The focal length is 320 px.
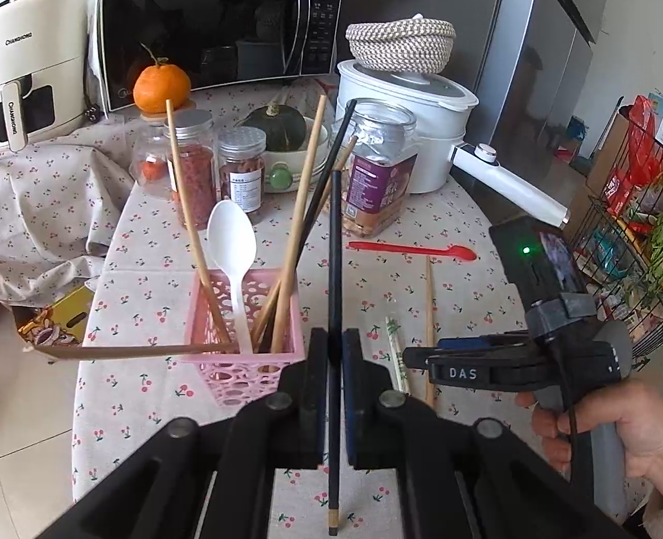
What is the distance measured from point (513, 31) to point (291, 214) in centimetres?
53.5

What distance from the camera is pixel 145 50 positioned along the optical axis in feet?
1.11

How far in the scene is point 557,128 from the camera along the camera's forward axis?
2.775 feet

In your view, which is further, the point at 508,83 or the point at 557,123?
the point at 557,123

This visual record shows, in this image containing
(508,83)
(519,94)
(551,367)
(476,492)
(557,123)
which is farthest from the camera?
(557,123)

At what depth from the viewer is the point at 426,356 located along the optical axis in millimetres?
231

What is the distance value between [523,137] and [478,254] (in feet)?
1.58

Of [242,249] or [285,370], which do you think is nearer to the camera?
[285,370]

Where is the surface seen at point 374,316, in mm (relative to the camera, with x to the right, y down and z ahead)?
(47, 50, 336)

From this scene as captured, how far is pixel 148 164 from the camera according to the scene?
0.39 meters

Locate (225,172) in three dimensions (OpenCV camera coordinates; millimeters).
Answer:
(-124, -112, 342)

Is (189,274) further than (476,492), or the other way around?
(189,274)

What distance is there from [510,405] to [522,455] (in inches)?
10.86

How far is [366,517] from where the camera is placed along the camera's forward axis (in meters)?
0.19

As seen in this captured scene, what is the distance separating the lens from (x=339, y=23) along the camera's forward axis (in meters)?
0.50

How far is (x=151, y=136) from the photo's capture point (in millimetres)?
361

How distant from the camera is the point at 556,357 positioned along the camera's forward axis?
130 mm

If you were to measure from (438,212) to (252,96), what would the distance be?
1.402ft

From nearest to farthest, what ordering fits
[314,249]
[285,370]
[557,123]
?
[285,370] → [314,249] → [557,123]

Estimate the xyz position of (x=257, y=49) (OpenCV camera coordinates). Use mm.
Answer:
(-135, -395, 458)

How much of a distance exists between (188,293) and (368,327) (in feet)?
0.65

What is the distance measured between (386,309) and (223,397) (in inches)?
7.74

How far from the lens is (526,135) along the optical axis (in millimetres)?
659
